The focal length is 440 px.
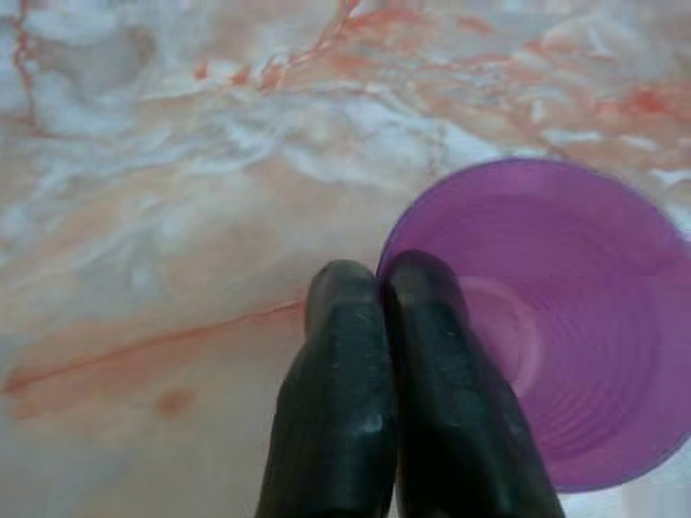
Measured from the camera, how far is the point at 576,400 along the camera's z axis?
0.126 m

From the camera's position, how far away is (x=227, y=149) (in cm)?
22.5

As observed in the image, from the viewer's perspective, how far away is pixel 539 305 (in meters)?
0.145

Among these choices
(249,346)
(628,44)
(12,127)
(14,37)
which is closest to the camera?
(249,346)

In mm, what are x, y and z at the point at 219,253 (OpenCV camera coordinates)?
(-57, -3, 191)

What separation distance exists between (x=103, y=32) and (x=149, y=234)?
0.162 metres

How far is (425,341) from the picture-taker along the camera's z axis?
6.8 centimetres

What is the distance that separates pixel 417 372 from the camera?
0.211ft

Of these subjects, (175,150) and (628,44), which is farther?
(628,44)

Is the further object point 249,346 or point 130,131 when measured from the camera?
point 130,131

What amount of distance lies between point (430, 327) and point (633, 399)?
0.078 meters

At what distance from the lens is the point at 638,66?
305mm

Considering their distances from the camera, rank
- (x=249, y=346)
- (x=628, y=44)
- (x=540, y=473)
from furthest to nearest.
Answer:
(x=628, y=44) → (x=249, y=346) → (x=540, y=473)

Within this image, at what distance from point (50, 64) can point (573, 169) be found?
0.922ft

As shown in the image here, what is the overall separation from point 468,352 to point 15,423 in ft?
0.527

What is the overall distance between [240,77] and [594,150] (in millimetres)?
211

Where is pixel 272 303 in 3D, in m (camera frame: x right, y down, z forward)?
(-0.032, 0.018, 0.181)

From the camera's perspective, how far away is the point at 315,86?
0.845ft

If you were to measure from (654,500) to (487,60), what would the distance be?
25.7cm

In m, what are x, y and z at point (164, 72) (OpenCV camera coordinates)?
(-0.109, -0.109, 0.253)

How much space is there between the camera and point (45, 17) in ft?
0.886

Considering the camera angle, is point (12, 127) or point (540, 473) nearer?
point (540, 473)

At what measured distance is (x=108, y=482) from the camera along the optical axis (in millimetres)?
140
